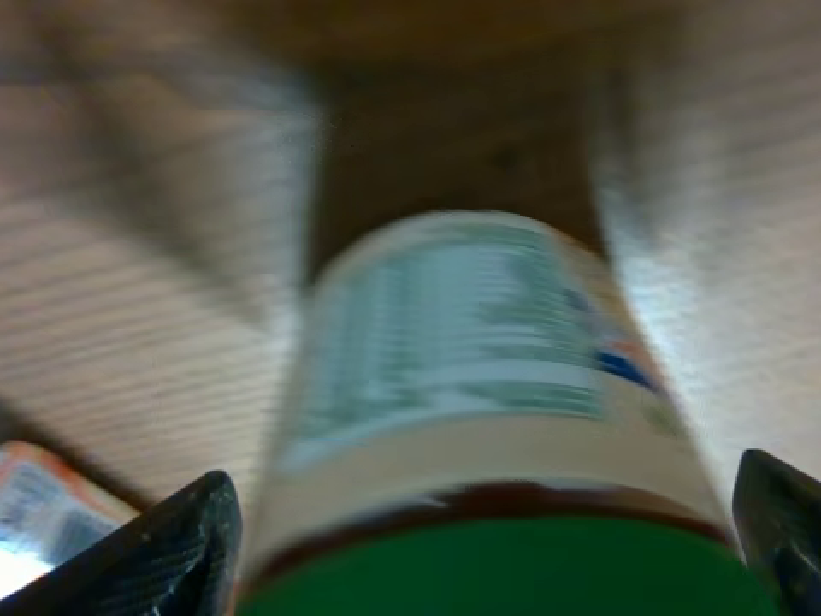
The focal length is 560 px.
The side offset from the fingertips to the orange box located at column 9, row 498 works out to 9.8 cm to the left.
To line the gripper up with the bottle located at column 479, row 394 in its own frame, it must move 3.4 cm up.
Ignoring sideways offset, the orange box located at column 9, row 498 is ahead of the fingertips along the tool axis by 1.6 cm.
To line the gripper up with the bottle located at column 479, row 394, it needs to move 0.1 cm to the right.
